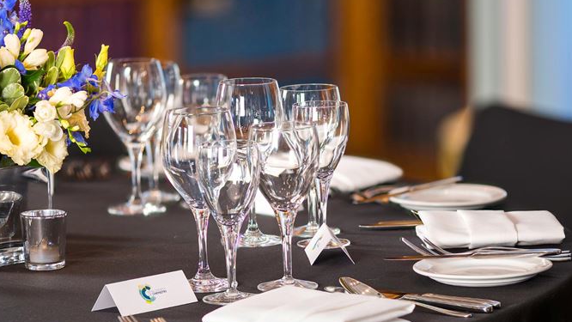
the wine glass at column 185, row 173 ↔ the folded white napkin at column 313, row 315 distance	0.26 m
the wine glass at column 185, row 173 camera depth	1.73 m
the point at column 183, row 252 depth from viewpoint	1.95 m
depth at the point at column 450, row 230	1.93 m
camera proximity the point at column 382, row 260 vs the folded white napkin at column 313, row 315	the folded white napkin at column 313, row 315
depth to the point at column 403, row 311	1.59 m
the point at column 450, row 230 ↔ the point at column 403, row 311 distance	0.36 m
